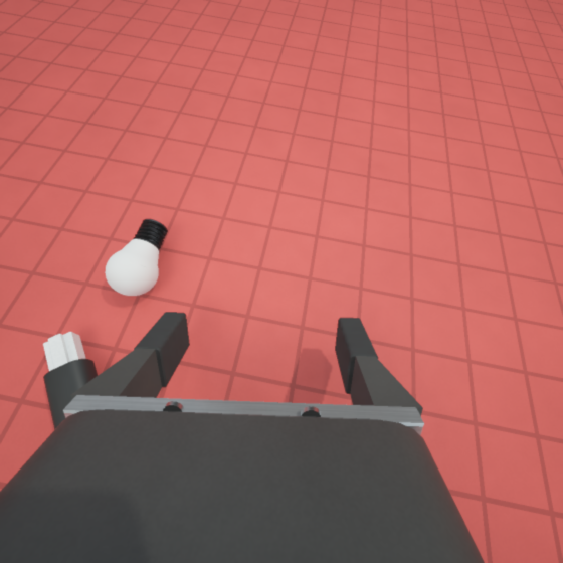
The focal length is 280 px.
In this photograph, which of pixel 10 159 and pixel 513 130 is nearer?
pixel 10 159

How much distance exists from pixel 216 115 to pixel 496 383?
24.8cm

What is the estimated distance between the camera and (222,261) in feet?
0.528

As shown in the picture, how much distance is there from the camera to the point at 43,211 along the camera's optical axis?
16.7 centimetres

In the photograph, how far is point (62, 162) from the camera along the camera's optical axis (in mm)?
185

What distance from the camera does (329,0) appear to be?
30.8cm

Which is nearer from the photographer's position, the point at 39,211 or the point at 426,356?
the point at 426,356

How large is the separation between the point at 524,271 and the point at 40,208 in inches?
11.57

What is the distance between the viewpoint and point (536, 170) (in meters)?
0.212

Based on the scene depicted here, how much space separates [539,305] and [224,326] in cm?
17.9

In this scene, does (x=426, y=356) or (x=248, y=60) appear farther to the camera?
(x=248, y=60)

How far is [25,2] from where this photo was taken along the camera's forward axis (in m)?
0.265

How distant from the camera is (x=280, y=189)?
187mm

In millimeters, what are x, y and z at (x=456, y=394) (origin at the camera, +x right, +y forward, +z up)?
(86, 138, -55)

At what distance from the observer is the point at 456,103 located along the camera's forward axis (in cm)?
24.2

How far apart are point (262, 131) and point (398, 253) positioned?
13.4 cm

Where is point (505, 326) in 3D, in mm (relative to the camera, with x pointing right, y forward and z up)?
(123, 156, -25)
